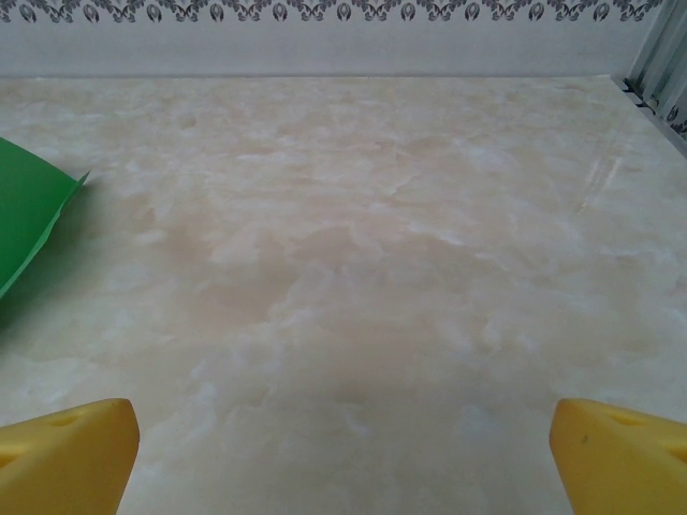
To grasp the green paper at pixel (37,190), the jaws have to slide left.
Measured from the camera, the green paper at pixel (37,190) is 24.3 cm away.
